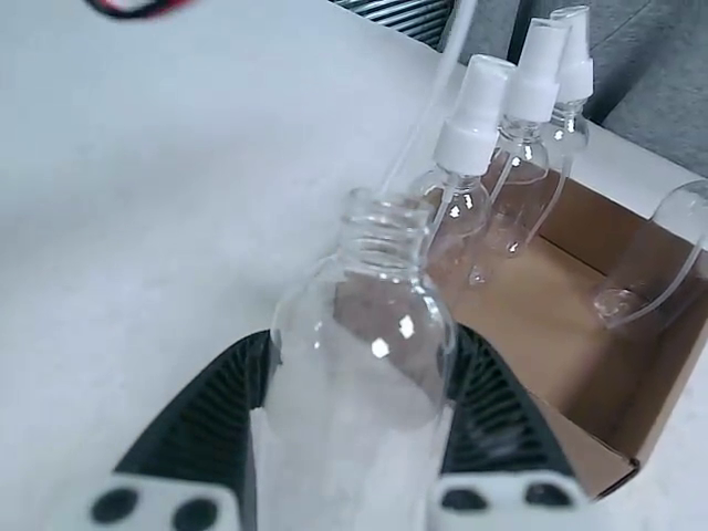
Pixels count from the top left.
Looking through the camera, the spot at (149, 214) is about 33 centimetres away.
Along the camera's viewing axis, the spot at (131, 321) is 27 centimetres out.
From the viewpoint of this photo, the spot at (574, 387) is 29 centimetres away.
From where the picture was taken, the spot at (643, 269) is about 31 centimetres away.
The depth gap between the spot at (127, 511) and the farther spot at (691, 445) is 21 centimetres.
